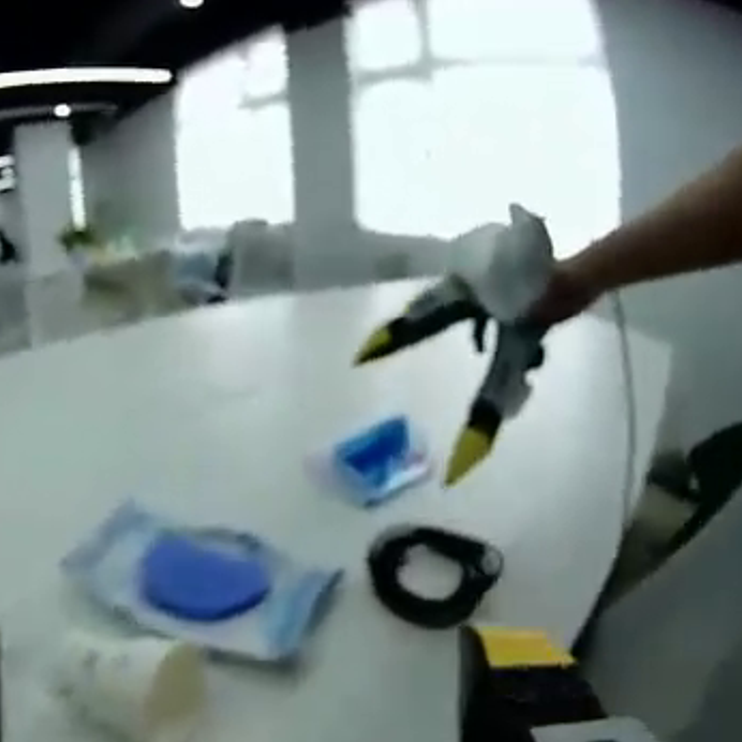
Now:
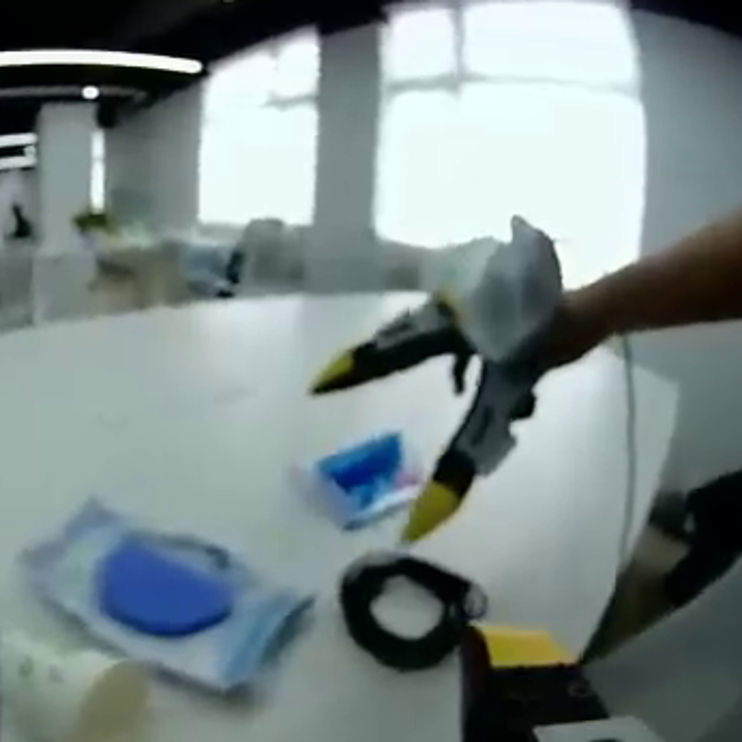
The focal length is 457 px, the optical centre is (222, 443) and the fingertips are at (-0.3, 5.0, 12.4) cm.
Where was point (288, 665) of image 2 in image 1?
[325, 635]
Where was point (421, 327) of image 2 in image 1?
[443, 299]
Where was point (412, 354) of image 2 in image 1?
[439, 322]
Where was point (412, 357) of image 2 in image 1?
[439, 324]
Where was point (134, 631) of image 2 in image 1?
[179, 618]
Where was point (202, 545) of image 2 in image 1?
[233, 535]
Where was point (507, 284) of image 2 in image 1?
[512, 257]
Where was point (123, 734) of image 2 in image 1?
[190, 710]
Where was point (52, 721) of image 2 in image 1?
[123, 705]
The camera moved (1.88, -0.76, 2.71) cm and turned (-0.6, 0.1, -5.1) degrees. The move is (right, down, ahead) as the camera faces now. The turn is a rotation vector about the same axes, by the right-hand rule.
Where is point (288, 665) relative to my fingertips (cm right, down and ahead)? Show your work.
Match in image 1: (325, 635)
Lens distortion: too large to triangulate
Depth ≈ 28.6 cm
Right of the camera ≈ 4.5 cm
Down from the camera ≈ 15.3 cm
Offset = (right, down, depth) − fingertips = (4.5, 15.3, 28.6) − (-0.3, 5.0, 12.4) = (4.8, 10.3, 16.2) cm
Between the fingers? no
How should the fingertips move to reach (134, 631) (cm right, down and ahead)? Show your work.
Match in image 1: (179, 618)
Lens distortion: too large to triangulate
Depth ≈ 29.8 cm
Right of the camera ≈ -6.2 cm
Down from the camera ≈ 13.2 cm
Offset = (right, down, depth) − fingertips = (-6.2, 13.2, 29.8) − (-0.3, 5.0, 12.4) = (-5.9, 8.2, 17.4) cm
Between the fingers? no
